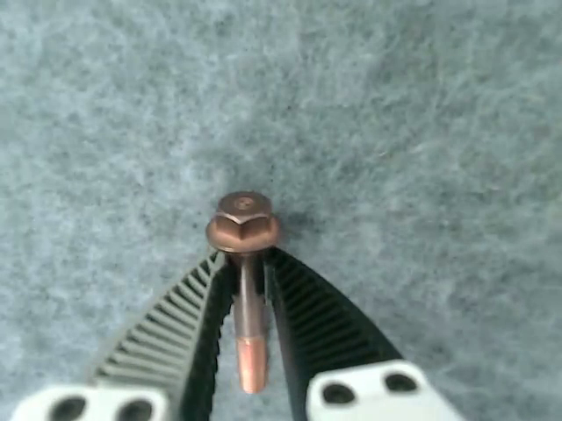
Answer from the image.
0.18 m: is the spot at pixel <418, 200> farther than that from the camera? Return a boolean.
False

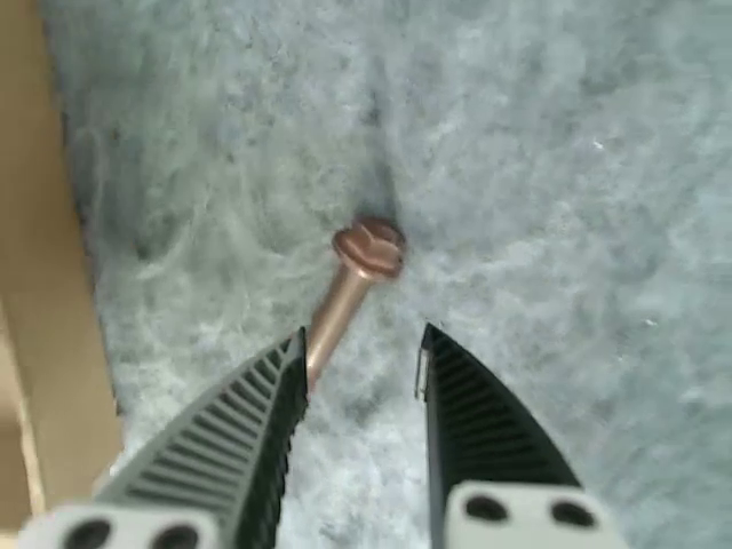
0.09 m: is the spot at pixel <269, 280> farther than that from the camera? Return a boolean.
True

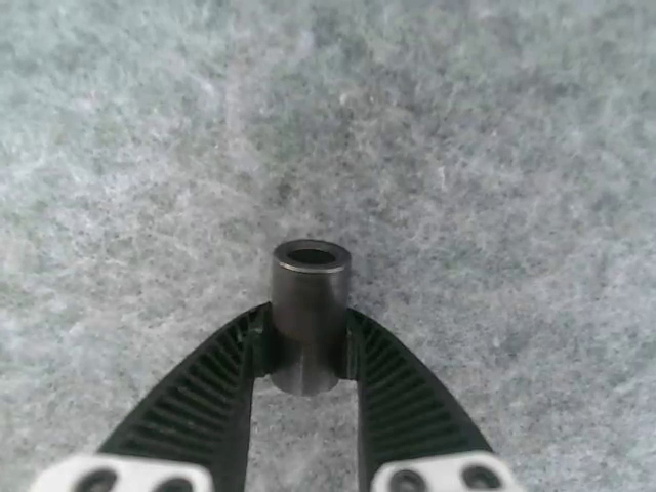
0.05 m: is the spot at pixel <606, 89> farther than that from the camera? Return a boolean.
True

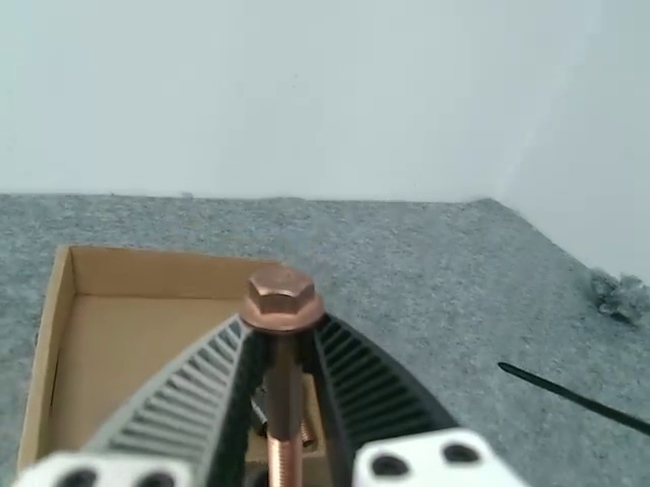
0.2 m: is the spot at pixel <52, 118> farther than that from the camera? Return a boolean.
True

